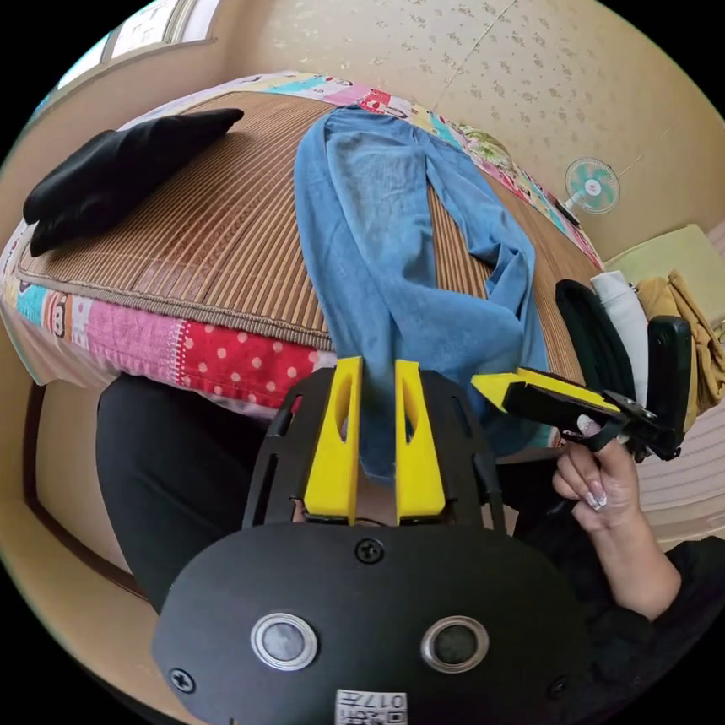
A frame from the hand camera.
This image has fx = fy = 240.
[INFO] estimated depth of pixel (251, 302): 18.1 cm
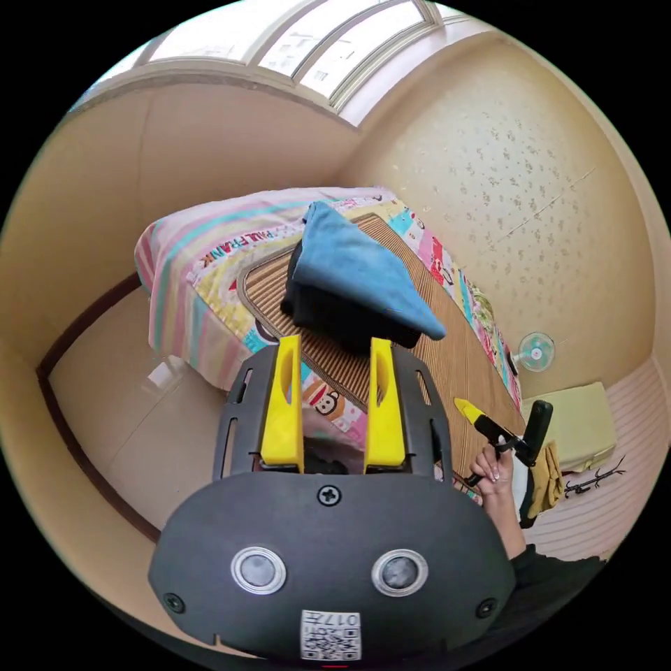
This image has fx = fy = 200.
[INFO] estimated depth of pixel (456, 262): 138.8 cm
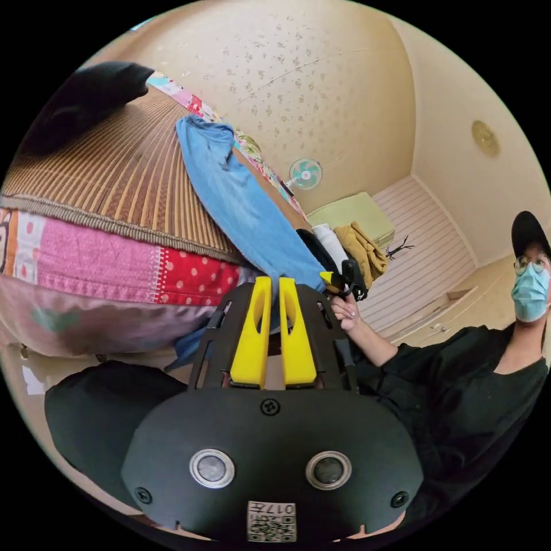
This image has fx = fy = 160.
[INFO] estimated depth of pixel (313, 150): 147.7 cm
